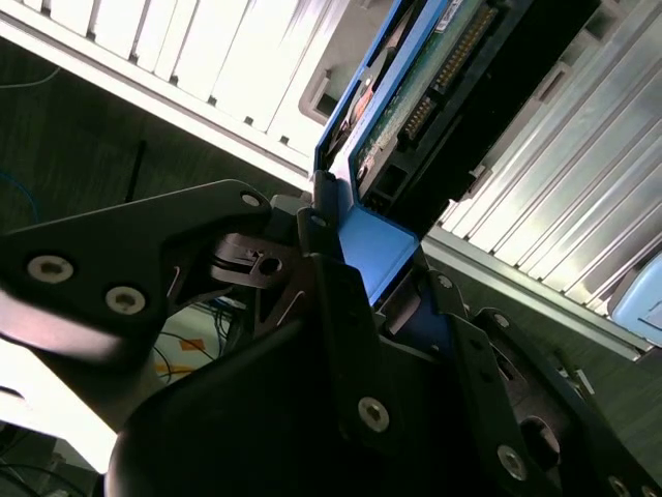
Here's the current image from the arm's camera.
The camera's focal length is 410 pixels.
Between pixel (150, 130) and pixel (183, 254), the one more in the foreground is pixel (183, 254).
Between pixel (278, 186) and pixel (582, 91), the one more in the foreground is pixel (582, 91).
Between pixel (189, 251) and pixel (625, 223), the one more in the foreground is pixel (189, 251).
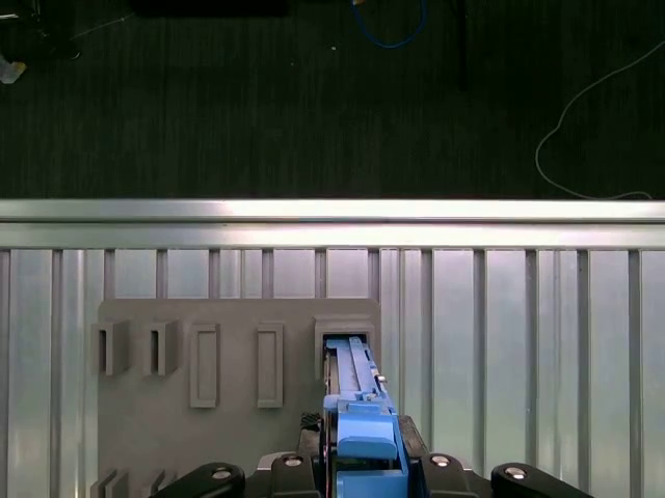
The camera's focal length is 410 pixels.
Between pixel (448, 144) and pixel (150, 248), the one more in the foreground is pixel (150, 248).
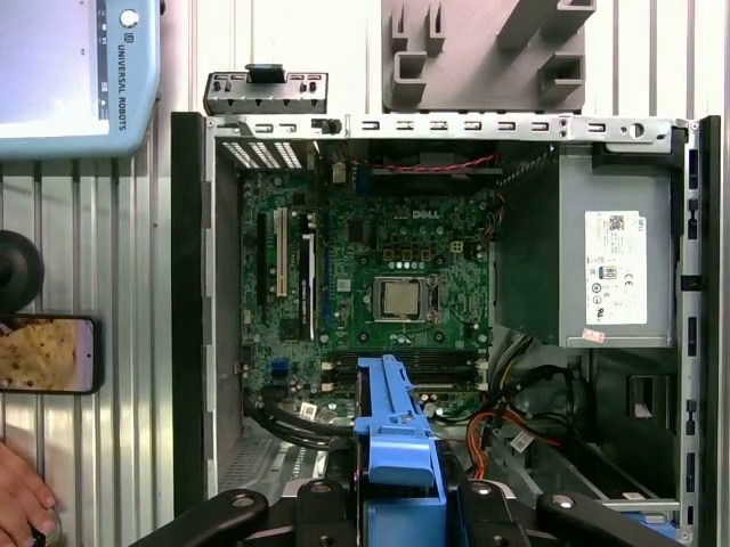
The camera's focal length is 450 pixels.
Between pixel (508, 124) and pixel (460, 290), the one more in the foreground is pixel (508, 124).
